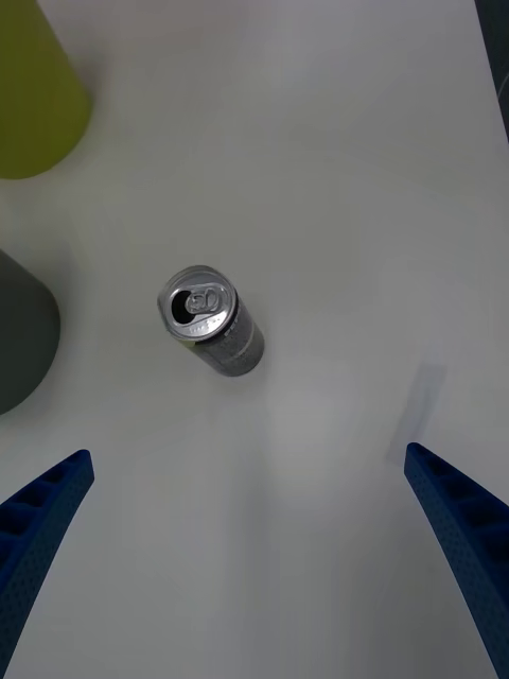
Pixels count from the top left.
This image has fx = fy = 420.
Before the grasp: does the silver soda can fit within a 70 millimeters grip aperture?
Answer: yes
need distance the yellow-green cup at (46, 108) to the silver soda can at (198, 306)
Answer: approx. 323 millimeters
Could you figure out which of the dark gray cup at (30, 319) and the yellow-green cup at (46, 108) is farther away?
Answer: the yellow-green cup
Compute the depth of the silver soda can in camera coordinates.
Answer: approx. 267 millimeters
